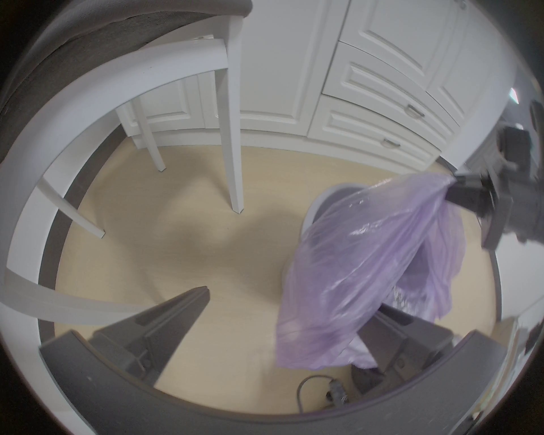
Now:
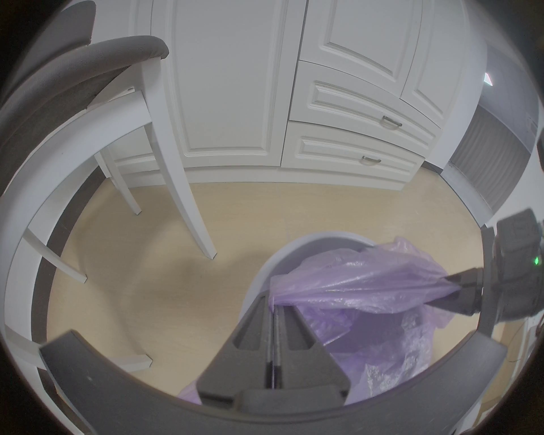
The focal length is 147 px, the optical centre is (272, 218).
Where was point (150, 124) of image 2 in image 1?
[225, 70]
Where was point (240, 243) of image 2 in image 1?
[266, 202]
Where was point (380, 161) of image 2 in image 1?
[399, 145]
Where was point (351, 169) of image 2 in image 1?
[371, 149]
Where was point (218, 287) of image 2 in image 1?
[244, 239]
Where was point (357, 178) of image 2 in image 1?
[375, 159]
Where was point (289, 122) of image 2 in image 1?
[322, 95]
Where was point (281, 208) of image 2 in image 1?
[304, 175]
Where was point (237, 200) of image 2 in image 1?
[263, 163]
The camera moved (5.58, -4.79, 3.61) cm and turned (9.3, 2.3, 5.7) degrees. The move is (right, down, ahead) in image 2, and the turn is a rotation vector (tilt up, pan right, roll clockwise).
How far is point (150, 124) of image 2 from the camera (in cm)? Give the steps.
Match in image 1: (225, 70)
Lens distortion: too large to triangulate
Depth by eye ≈ 11.4 cm
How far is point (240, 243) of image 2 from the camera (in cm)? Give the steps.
Match in image 1: (266, 202)
Lens distortion: small
With the camera's turn undone = (266, 202) rotated by (-9.3, -2.3, -5.7) degrees = (260, 227)
Disparity in x = 260 - 240 = 20 px
Pixels from centre = 260 - 272 = -12 px
Depth = (focal length × move right - pixels from centre × move ahead) / disparity = (147 × 5.58 - (-12) × 3.61) / 20 = (820.26 - (-43.32)) / 20 = 863.58 / 20 = 43.2 cm
